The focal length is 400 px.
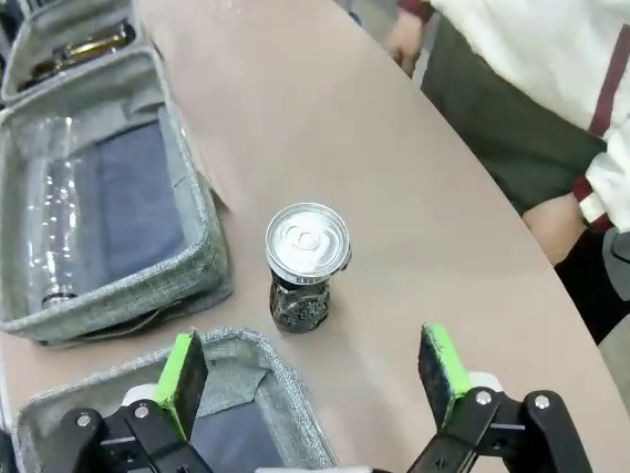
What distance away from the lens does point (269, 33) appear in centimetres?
58.8

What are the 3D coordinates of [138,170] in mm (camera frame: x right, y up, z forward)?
(-203, 77, 430)

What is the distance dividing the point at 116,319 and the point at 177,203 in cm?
14.8

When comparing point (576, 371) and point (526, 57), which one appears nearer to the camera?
point (576, 371)

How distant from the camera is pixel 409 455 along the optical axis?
301mm

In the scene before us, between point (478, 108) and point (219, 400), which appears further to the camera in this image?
point (478, 108)

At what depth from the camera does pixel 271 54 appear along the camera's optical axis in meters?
0.56

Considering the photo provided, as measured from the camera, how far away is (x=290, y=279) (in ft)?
0.81

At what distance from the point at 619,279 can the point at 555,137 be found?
23.77 inches

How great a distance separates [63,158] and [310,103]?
311 millimetres

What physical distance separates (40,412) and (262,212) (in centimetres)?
28.9

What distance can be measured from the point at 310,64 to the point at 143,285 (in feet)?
1.32

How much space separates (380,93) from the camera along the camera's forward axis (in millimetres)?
516

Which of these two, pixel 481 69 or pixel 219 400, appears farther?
pixel 481 69

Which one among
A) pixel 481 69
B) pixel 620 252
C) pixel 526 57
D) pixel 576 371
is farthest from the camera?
pixel 620 252

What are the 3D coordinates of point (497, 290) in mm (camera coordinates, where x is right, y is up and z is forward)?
(186, -55, 378)

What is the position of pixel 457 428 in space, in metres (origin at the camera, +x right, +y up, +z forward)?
(0.034, -0.045, 0.083)

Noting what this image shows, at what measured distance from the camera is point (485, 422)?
8.4cm

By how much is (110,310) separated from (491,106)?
500 millimetres

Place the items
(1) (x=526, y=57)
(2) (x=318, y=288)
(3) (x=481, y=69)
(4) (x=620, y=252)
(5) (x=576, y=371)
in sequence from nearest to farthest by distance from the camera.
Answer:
(2) (x=318, y=288)
(5) (x=576, y=371)
(1) (x=526, y=57)
(3) (x=481, y=69)
(4) (x=620, y=252)

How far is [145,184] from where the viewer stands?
1.377ft

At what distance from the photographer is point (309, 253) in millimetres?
252

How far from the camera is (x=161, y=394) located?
9.9cm
